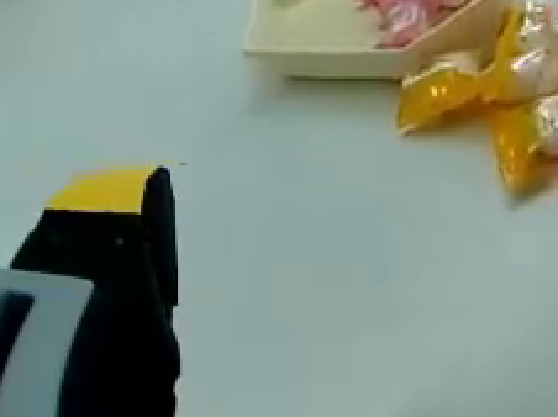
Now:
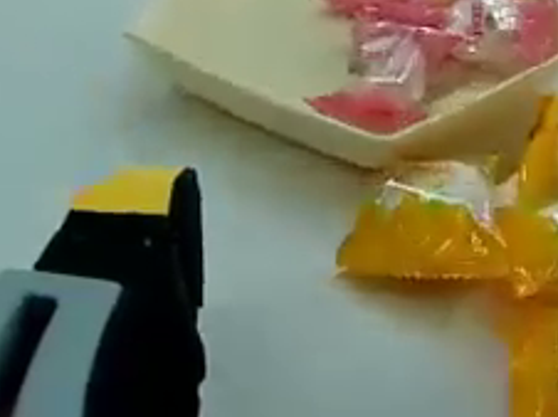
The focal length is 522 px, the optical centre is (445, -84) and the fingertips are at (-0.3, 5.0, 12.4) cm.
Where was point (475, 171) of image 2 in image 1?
[464, 56]
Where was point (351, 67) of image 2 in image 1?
[382, 27]
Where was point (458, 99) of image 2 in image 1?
[448, 19]
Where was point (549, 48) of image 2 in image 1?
out of view
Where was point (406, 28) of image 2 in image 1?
out of view
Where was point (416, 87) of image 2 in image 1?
[422, 24]
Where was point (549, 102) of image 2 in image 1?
[509, 11]
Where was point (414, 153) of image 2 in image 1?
[427, 56]
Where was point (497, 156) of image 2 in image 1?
[480, 49]
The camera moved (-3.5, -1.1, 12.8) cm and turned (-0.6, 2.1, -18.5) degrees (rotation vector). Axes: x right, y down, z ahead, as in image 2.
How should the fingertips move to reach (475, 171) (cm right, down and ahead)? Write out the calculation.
Match in image 1: (464, 56)
Lens distortion: too large to triangulate
Depth ≈ 15.5 cm
Right of the camera ≈ 1.0 cm
Down from the camera ≈ 8.3 cm
Offset = (right, down, depth) − fingertips = (1.0, 8.3, 15.5) − (-0.3, 5.0, 12.4) = (1.3, 3.3, 3.1) cm
Would closing now pinch that exact spot? no
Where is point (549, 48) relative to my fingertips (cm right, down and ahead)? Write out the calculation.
Match in image 1: out of view, so can't triangulate
Depth ≈ 22.3 cm
Right of the camera ≈ 4.6 cm
Down from the camera ≈ 5.8 cm
Offset = (right, down, depth) − fingertips = (4.6, 5.8, 22.3) − (-0.3, 5.0, 12.4) = (4.9, 0.8, 9.9) cm
Would closing now pinch that exact spot? no
